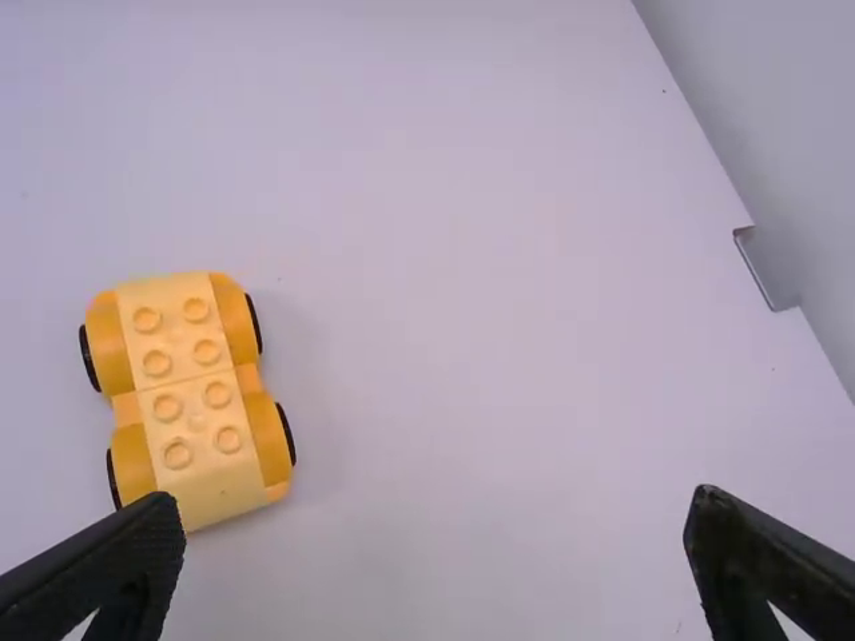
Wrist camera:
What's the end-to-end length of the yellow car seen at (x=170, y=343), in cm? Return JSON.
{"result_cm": 8.8}
